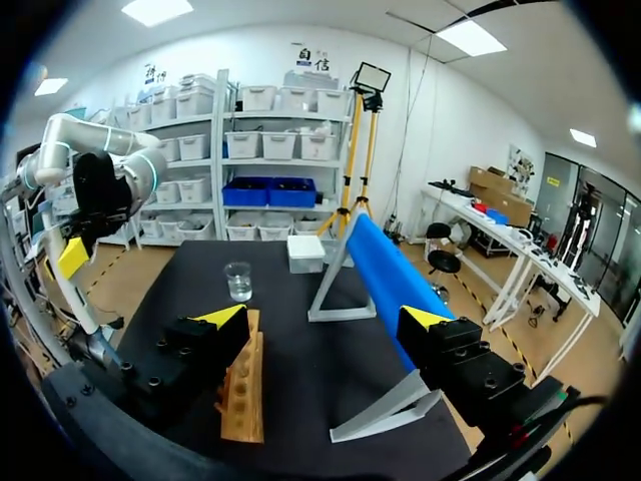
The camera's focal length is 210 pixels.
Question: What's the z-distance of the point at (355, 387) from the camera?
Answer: about 1 ft

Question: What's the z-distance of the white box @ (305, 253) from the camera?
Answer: about 2 ft

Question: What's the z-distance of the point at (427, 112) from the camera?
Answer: about 7 ft

